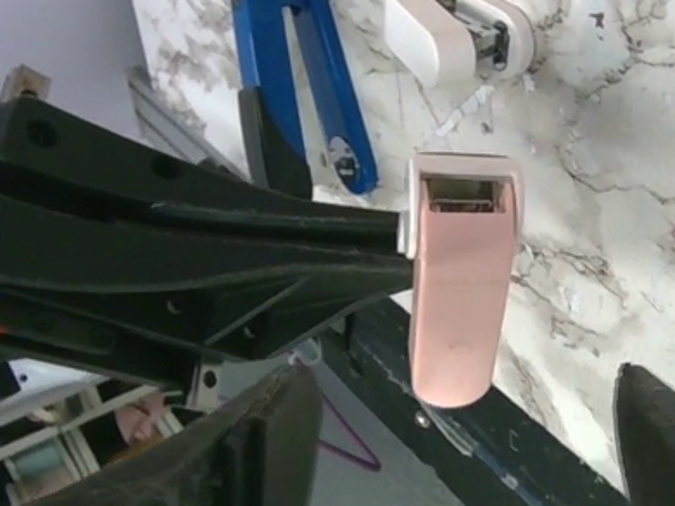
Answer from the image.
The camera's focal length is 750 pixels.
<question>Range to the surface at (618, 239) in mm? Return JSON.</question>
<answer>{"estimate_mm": 278}</answer>
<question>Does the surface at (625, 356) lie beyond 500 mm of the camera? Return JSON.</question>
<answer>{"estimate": false}</answer>
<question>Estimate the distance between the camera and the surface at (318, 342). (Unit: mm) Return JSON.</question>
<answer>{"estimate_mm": 604}</answer>
